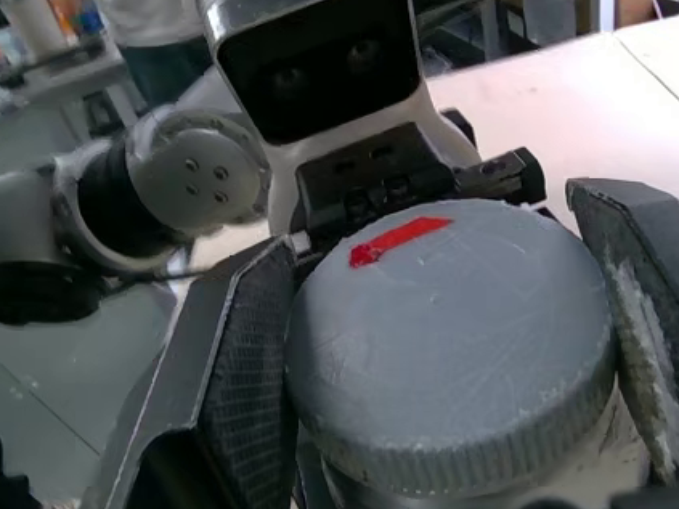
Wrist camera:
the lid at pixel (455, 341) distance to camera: 86 mm
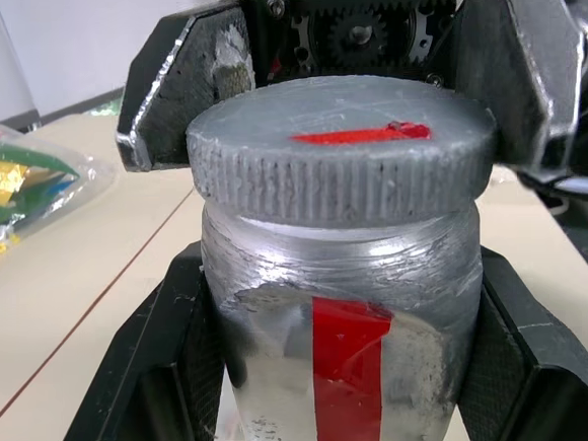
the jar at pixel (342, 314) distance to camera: 59 mm
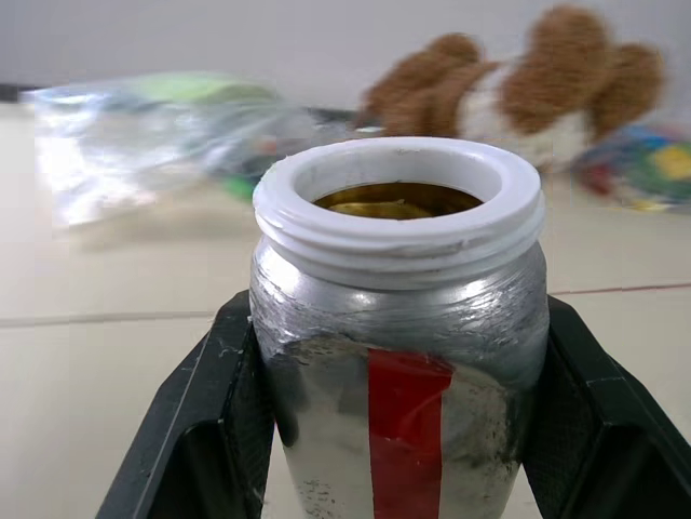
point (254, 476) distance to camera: 69 mm
